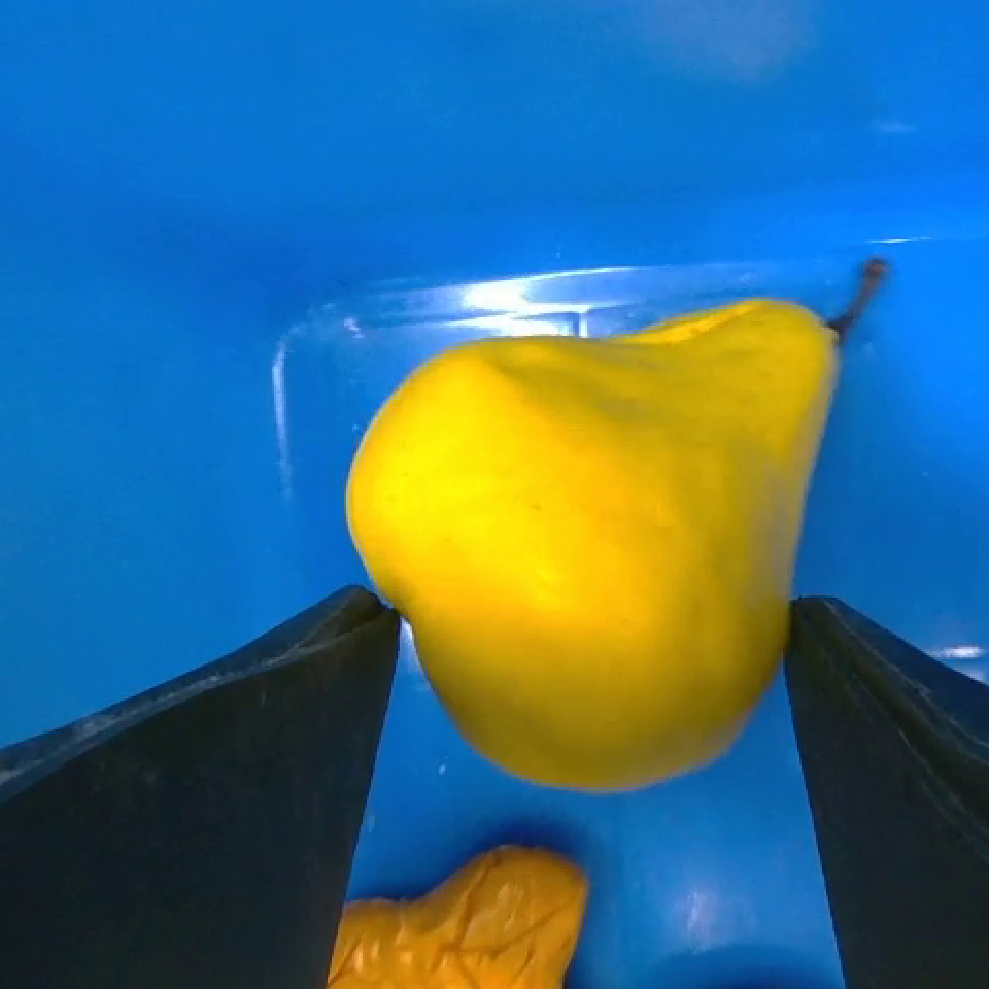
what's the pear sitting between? The pear is between the two dark gripper fingers, over a blue plastic surface.
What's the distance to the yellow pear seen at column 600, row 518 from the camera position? About 11.2 centimetres from the camera.
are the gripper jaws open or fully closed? The jaws are open, with a wide gap between their tips.
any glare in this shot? Yes, there are bright white reflections on the shiny blue plastic, most strongly along the molded edge above center.
